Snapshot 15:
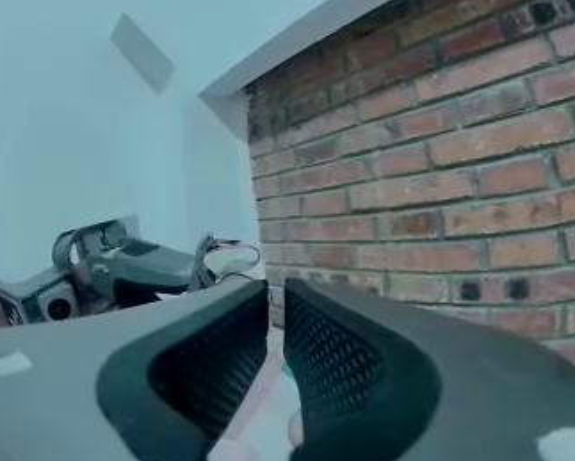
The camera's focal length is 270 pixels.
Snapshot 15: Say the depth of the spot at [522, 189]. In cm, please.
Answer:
34.6
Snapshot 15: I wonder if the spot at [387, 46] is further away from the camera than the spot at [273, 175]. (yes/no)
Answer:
no
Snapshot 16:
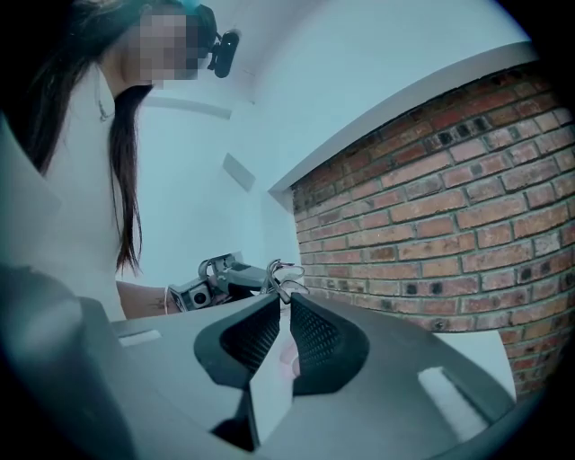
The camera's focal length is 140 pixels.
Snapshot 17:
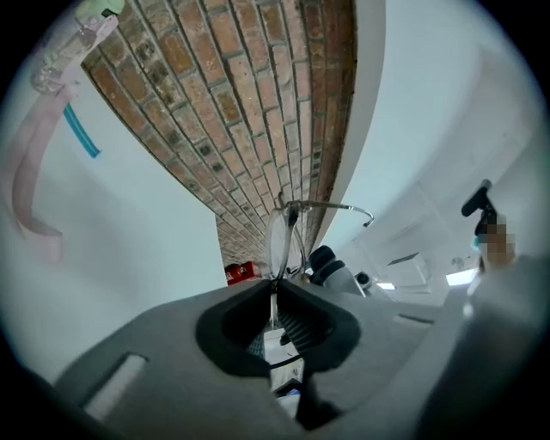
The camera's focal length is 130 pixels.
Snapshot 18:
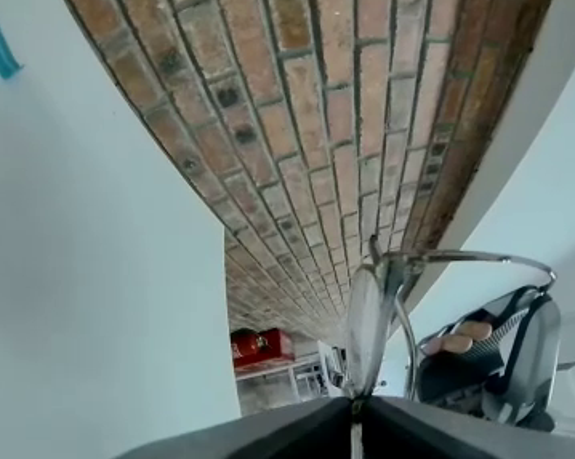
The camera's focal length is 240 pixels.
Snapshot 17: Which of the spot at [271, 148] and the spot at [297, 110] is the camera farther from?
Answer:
spot at [271, 148]
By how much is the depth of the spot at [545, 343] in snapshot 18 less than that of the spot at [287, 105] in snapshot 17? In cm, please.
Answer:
25.1
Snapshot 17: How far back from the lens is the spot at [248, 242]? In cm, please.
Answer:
112.4
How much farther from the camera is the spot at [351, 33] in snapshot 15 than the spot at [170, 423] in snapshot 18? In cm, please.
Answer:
21.9
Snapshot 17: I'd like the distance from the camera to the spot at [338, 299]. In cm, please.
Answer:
6.6
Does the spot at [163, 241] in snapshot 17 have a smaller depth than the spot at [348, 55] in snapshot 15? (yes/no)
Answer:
yes
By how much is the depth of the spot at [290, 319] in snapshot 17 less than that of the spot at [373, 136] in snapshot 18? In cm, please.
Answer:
41.6
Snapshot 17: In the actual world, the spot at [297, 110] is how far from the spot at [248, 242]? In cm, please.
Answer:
100.5
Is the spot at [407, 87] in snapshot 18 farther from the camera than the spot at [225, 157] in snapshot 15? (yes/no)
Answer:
no
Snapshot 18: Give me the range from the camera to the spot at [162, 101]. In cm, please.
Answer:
39.1
